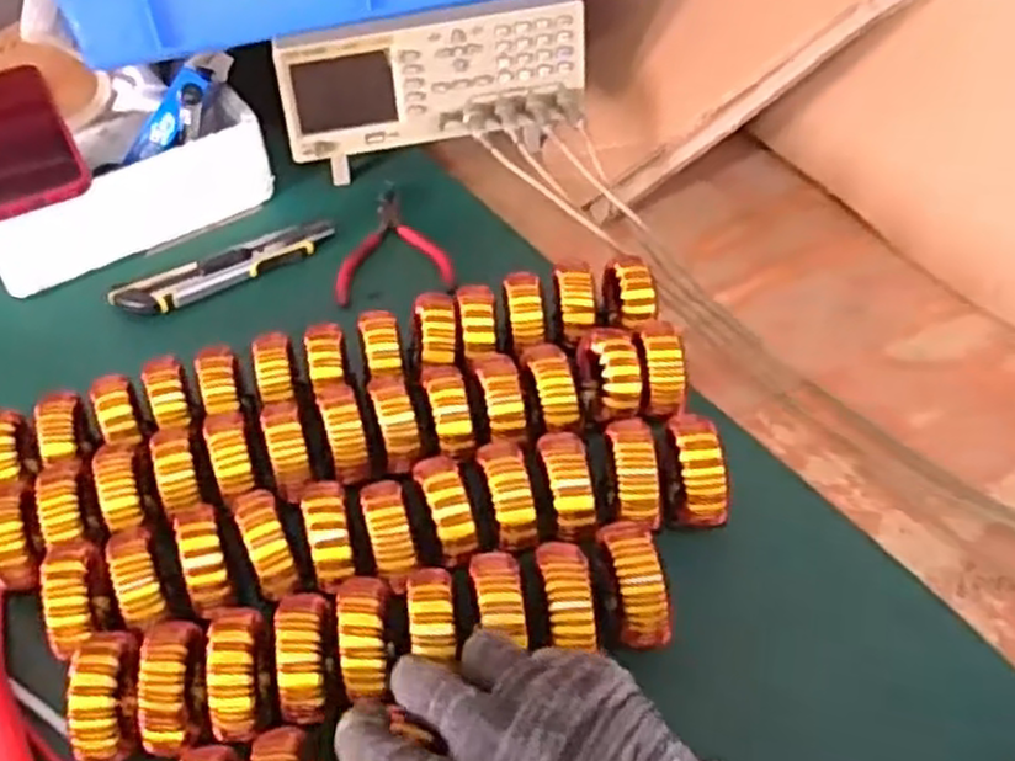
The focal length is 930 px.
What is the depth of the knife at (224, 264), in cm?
65.6
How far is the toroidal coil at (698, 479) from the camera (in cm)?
45.1
